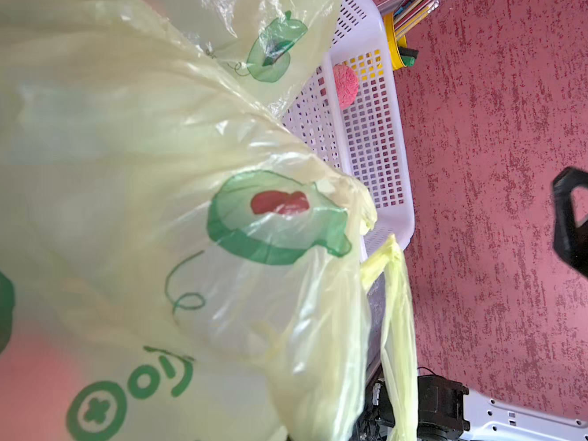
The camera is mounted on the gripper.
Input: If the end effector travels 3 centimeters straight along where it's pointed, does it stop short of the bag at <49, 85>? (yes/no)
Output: no
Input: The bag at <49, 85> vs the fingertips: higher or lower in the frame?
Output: higher
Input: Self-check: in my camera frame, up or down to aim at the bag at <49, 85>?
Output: up
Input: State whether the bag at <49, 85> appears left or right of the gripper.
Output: left
